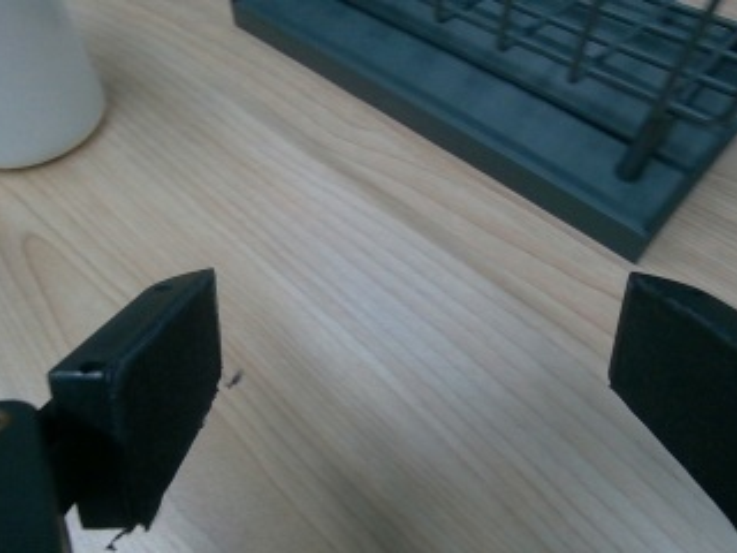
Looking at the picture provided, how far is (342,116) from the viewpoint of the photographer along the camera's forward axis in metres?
0.22

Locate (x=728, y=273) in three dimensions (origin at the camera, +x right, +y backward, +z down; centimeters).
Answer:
(12.4, -17.2, -0.1)

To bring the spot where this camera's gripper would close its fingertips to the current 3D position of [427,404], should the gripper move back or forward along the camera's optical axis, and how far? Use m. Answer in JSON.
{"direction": "forward", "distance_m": 0.034}

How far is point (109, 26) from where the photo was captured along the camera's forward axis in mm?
267

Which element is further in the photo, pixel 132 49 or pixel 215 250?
pixel 132 49

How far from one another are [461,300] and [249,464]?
0.08 meters

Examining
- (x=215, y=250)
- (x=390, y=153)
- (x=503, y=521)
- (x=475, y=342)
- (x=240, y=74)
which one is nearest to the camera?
(x=503, y=521)

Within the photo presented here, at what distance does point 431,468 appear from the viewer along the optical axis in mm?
136

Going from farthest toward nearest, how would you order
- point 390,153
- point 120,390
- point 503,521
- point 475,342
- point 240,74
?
1. point 240,74
2. point 390,153
3. point 475,342
4. point 503,521
5. point 120,390

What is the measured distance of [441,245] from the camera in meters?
0.18

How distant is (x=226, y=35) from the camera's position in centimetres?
26.1

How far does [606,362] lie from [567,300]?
2.3 centimetres

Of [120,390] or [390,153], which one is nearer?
[120,390]

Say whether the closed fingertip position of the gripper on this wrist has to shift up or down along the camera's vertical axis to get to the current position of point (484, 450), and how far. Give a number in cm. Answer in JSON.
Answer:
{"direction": "down", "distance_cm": 4.2}

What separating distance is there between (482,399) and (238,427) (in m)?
0.07

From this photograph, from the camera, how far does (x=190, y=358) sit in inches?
3.16

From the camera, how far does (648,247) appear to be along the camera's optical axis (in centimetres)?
17.9

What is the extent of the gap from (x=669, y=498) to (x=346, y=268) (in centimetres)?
11.5

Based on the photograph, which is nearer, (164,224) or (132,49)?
(164,224)

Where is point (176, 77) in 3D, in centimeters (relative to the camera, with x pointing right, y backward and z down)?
(-9.3, -23.9, -9.6)

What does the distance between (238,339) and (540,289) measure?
0.331ft

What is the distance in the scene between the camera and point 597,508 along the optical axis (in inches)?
5.12

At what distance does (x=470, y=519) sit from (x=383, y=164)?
0.13 metres

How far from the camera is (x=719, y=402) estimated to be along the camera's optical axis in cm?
7.1

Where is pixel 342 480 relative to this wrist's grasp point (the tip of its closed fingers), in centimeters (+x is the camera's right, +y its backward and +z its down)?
(-1.5, -2.2, 4.8)

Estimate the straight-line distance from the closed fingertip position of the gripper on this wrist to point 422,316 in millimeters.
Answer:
52

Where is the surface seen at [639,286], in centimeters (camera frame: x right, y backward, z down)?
(4.7, -8.7, 0.2)
